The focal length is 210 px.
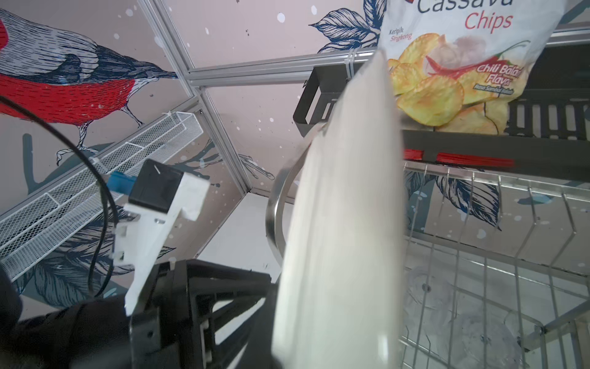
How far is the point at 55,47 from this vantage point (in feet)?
1.28

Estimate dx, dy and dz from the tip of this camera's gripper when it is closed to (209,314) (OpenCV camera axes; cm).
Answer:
(-5.8, 3.6, 5.0)

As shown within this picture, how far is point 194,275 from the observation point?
18.2 cm

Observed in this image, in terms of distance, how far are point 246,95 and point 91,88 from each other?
32.9 centimetres

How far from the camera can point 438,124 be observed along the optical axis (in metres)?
0.24

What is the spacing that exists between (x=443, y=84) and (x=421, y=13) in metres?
0.08

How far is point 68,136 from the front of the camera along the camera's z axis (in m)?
0.42

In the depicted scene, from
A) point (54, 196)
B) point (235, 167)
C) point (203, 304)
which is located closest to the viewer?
point (203, 304)

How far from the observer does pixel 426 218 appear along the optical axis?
54.3 cm

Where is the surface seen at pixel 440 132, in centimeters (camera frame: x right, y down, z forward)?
(16.7, -5.2, 23.7)

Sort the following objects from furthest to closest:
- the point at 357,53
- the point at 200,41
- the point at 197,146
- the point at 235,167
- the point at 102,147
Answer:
the point at 235,167 > the point at 197,146 > the point at 200,41 > the point at 102,147 > the point at 357,53

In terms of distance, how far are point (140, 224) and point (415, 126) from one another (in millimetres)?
297

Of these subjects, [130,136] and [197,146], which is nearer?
[130,136]

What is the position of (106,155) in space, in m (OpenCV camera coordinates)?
(-0.404, -0.053, 0.445)

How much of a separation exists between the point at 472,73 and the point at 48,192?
0.68m

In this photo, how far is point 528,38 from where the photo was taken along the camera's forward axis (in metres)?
0.20

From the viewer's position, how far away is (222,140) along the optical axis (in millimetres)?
720

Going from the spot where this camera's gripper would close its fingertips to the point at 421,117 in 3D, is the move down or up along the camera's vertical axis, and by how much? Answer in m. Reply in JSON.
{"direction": "up", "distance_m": 0.123}

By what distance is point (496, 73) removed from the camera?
0.21 meters

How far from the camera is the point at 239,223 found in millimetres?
720

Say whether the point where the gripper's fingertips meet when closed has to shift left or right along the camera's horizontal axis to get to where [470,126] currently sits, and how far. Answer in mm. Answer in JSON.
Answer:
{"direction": "right", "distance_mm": 204}

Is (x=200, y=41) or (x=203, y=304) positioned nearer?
(x=203, y=304)

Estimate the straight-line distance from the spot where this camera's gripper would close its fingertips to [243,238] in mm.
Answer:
612

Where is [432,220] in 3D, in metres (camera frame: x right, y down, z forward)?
(0.359, 0.094, 0.538)

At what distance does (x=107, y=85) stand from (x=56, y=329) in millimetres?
518

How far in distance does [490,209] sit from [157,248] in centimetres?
60.7

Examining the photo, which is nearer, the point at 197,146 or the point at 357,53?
the point at 357,53
